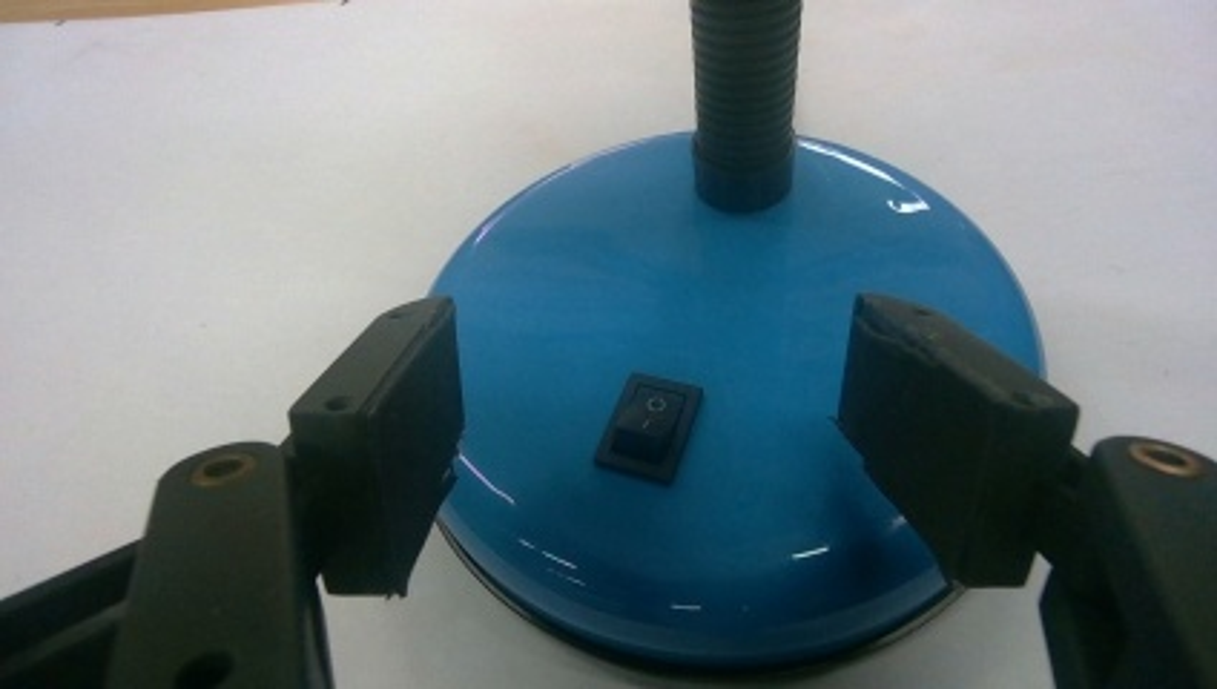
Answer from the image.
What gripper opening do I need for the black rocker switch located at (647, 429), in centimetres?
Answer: Just about 1.4 cm.
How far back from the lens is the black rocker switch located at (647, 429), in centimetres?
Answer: 11.7 cm or so.
